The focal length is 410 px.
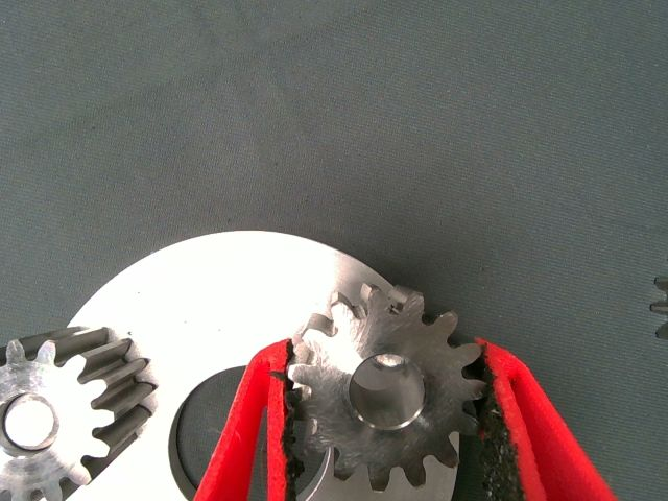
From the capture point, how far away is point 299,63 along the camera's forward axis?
14.6cm

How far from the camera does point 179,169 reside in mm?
142

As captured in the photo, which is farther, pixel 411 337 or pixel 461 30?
pixel 461 30

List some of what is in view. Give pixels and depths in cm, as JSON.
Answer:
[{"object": "steel disc", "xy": [197, 303], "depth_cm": 13.3}]

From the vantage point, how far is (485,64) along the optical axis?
0.496 ft

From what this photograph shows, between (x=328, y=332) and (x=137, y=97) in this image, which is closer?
(x=328, y=332)

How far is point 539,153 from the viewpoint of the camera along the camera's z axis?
15.1 cm

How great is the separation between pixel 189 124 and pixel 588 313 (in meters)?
0.161

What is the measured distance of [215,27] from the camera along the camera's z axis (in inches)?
5.68

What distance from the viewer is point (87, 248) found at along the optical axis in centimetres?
13.9

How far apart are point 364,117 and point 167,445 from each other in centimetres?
13.0

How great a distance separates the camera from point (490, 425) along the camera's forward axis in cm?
7.9

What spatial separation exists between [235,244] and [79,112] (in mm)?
73

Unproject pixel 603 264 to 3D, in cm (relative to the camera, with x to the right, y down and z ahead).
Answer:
(9.9, 0.3, 15.2)

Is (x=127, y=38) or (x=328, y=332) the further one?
(x=127, y=38)

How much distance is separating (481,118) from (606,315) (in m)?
0.088

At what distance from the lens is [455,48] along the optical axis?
0.150 meters

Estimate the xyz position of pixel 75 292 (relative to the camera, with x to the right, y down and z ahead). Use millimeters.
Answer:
(-91, 13, 138)
